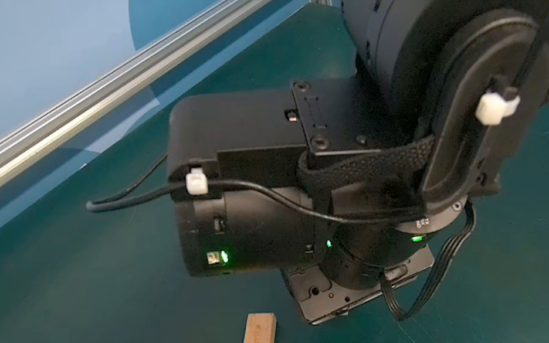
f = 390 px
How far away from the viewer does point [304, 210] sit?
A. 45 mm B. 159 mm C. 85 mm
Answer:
B
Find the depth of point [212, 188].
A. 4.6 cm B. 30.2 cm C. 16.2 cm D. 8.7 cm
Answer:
C
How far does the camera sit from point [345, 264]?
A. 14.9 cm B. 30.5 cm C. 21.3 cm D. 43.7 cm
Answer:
C
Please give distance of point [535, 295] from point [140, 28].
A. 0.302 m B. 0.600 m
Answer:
B
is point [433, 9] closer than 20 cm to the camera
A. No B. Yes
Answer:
B
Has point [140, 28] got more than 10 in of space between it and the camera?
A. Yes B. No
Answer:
A
